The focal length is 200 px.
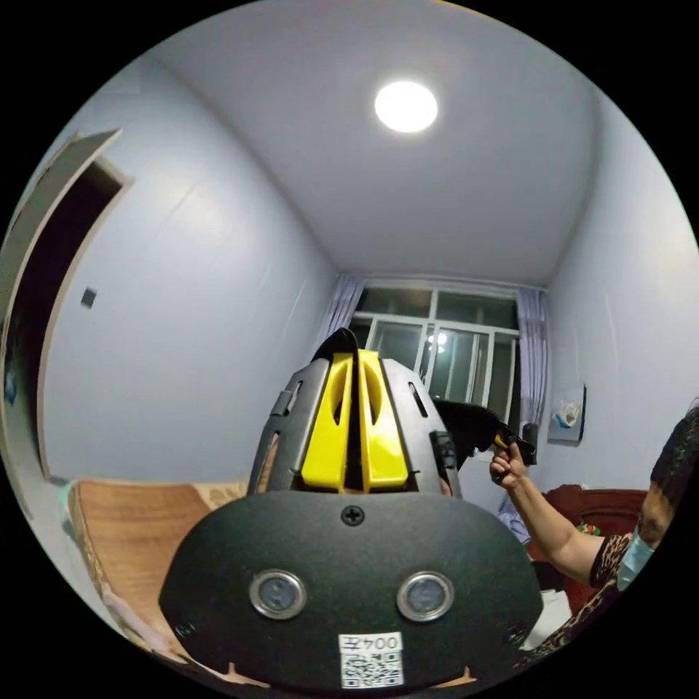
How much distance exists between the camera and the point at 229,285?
63.04 inches

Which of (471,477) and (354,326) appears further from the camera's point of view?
(354,326)

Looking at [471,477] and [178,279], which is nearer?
[178,279]

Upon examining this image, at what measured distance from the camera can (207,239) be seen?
1290 millimetres

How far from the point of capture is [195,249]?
123.2 cm

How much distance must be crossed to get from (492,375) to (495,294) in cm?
112.0

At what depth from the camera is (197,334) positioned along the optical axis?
1.427 m

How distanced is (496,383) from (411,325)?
4.329 feet

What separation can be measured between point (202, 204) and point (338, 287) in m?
2.147

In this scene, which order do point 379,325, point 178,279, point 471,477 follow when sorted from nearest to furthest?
point 178,279 → point 471,477 → point 379,325

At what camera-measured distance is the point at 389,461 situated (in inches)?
2.59

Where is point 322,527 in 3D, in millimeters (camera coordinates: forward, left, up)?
(43, 8, -45)

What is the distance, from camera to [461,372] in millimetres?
2297

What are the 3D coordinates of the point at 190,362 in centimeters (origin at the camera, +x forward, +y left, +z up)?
(140.5, 136.8, -5.1)

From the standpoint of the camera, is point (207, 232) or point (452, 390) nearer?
point (207, 232)

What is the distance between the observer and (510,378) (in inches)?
78.99

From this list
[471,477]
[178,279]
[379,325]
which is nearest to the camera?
[178,279]

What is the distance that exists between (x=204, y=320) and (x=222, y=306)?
20.7 centimetres

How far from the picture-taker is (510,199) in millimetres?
1259

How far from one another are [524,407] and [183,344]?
10.795 ft

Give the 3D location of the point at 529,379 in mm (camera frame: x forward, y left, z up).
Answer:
(1764, -1947, -260)

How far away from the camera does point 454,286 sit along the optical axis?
255.6cm

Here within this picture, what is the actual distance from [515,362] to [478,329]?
0.643 metres
